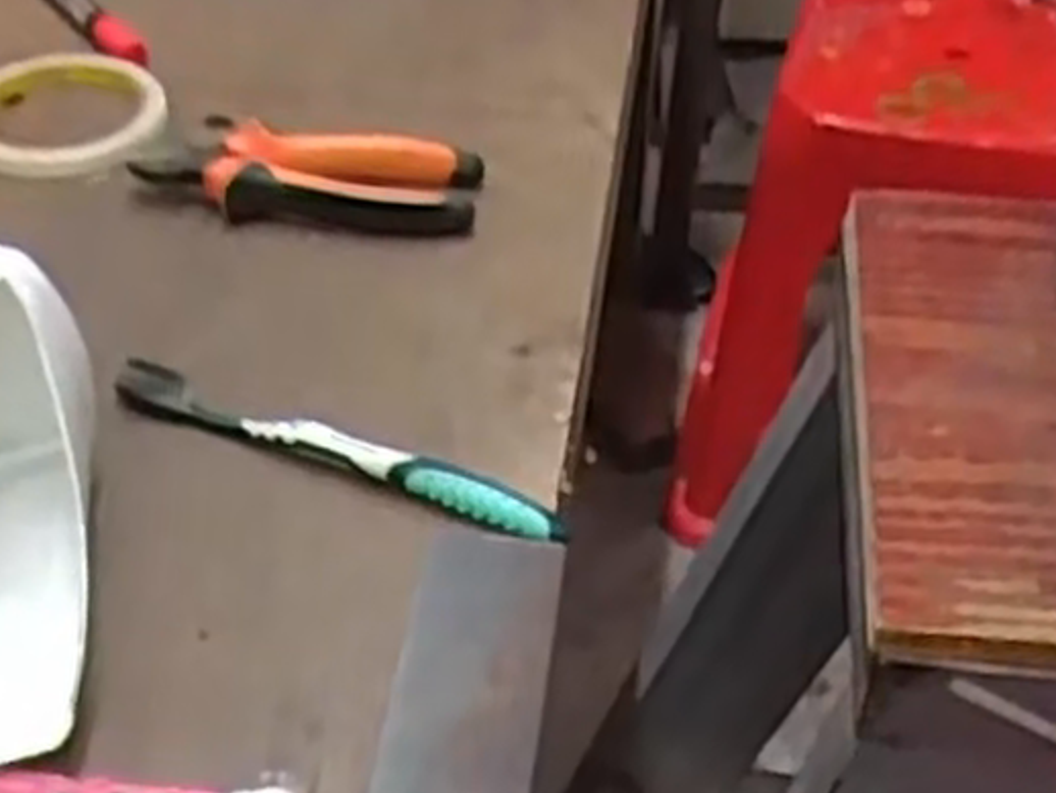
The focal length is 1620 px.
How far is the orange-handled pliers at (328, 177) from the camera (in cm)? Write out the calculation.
Opposite edges: (131, 162), (477, 195)
Physical size across the view: about 15.3 cm
Size in the image = sqrt((477 - 131)^2 + (195 - 162)^2) = 348 px
Depth = focal length * physical size / size in the image = 1620 * 15.3 / 348 = 71.2 cm
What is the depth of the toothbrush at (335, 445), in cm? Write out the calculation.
Opposite edges: (116, 377), (567, 530)
Physical size across the view: about 17.3 cm
Size in the image = sqrt((567 - 116)^2 + (530 - 377)^2) = 476 px
Depth = focal length * physical size / size in the image = 1620 * 17.3 / 476 = 58.9 cm
